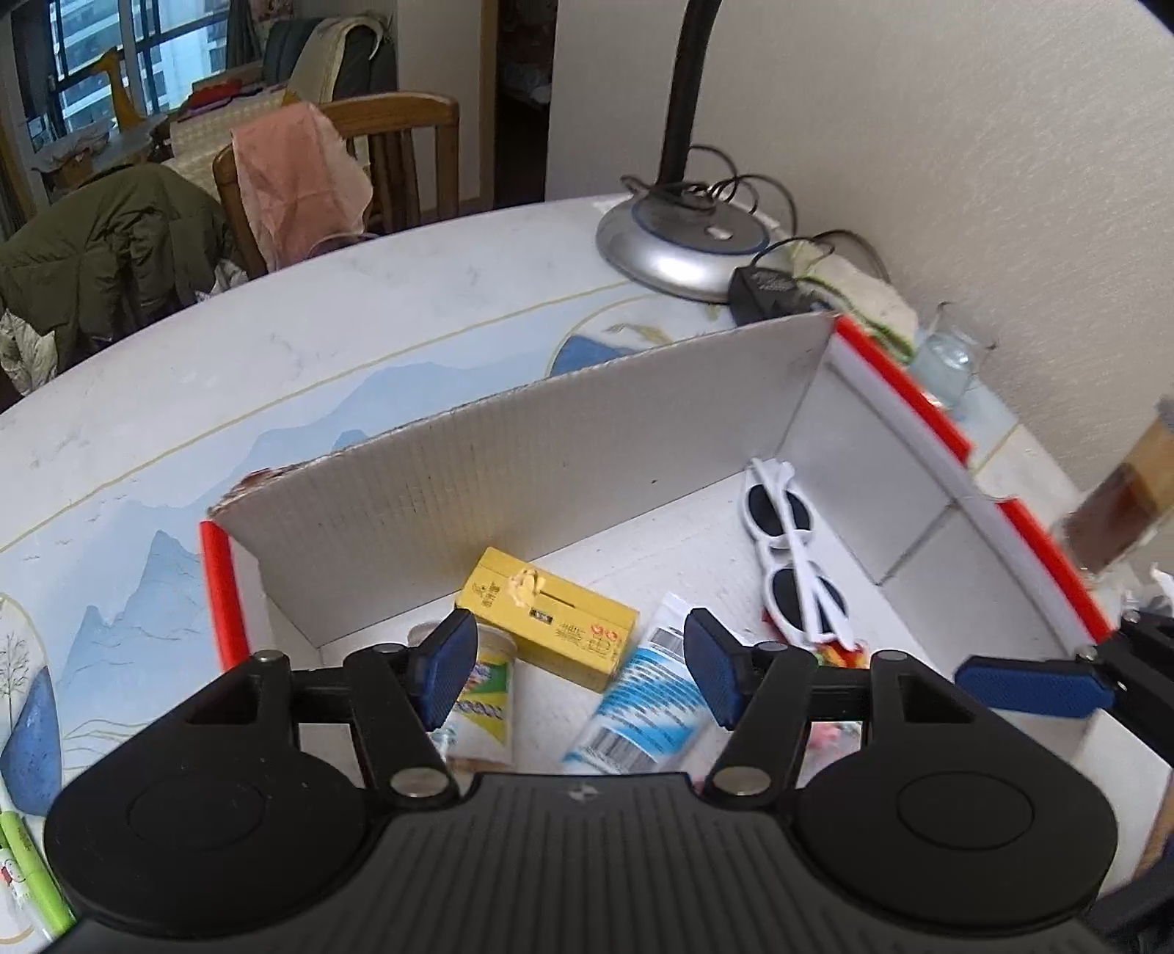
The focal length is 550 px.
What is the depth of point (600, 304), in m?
0.41
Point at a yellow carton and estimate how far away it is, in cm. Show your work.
Position in the image: (547, 621)
Opposite edges: (463, 584), (625, 655)
Size in pixels = √((625 - 463)² + (655 - 584)²) = 177 px
True size ≈ 7.3 cm
Distance from the camera = focal length × true size / size in pixels = 550 × 7.3 / 177 = 22.7 cm
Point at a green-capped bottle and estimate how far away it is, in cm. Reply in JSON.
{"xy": [481, 696], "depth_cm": 18.7}
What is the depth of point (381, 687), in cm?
8.4
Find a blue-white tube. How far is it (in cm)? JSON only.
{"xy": [645, 696], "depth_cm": 20.9}
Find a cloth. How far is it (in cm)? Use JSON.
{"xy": [858, 293], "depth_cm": 44.0}
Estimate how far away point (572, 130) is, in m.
0.86
